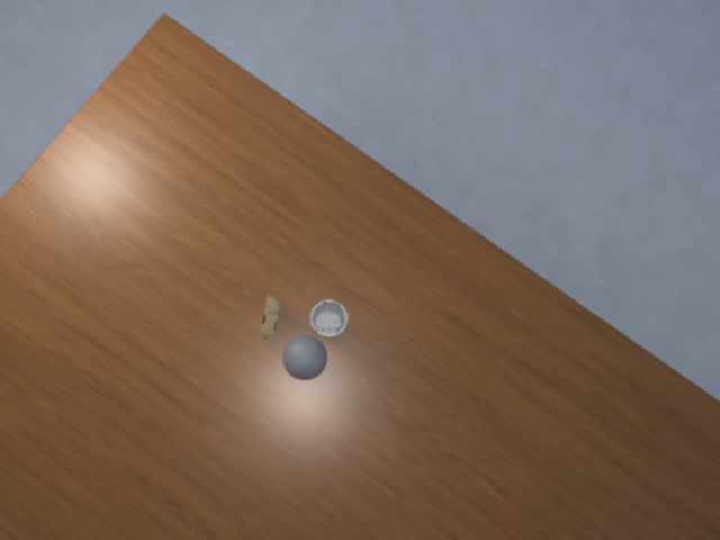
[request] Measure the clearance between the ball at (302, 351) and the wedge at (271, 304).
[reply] ~3.1 centimeters.
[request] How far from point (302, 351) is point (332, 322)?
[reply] ~9.3 centimeters.
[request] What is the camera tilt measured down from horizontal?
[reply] ~77 deg.
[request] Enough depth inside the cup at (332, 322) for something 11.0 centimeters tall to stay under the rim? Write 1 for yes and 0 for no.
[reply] 0
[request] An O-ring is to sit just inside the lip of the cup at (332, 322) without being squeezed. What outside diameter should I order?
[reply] ~5.1 centimeters.
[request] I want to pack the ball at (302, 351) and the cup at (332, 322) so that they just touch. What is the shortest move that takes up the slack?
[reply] ~0.7 centimeters.
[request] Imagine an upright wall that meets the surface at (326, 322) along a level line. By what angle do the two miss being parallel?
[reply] ~90 deg.
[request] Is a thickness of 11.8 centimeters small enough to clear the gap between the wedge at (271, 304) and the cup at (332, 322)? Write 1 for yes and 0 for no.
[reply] 0
